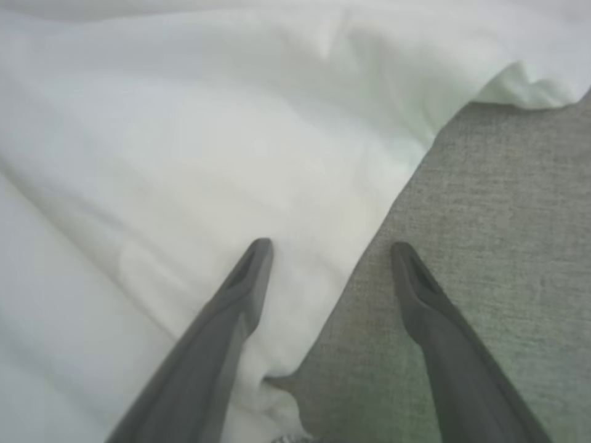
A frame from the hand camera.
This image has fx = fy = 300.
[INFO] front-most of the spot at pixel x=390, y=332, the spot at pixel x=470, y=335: The spot at pixel x=470, y=335.
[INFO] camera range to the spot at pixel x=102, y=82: 12.2 centimetres.
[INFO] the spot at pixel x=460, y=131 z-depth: 9.6 centimetres.
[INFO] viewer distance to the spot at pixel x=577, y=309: 8.1 centimetres.
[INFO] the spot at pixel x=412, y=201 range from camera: 9.4 centimetres.
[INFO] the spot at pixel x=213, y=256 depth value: 10.6 centimetres.
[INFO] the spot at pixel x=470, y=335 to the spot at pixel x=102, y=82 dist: 15.1 centimetres.
